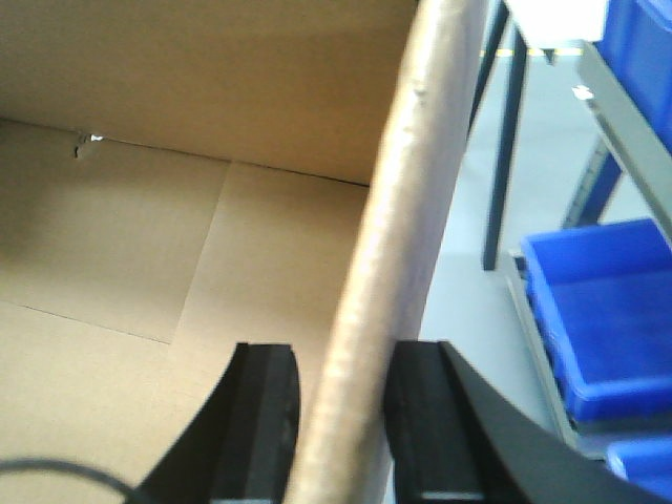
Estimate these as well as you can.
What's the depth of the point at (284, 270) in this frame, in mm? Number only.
325
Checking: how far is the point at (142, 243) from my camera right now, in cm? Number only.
35.1
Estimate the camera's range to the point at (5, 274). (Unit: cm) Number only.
34.0
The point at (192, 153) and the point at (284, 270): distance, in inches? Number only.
4.0
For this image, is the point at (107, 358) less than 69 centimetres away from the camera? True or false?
True
